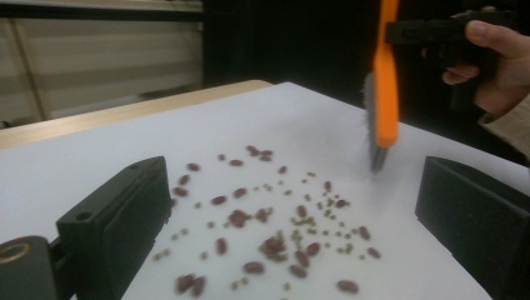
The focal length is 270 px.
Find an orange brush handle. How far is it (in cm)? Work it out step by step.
Pixel: (386, 109)
Edges: (374, 73), (395, 73)
Apparent span = 395 - 374 = 21 px
True span ≈ 2.2 cm
Depth = focal length × true span / apparent span = 270 × 2.2 / 21 = 28.3 cm
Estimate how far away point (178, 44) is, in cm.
156.3
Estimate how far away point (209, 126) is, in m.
0.425
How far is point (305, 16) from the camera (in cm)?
107.3
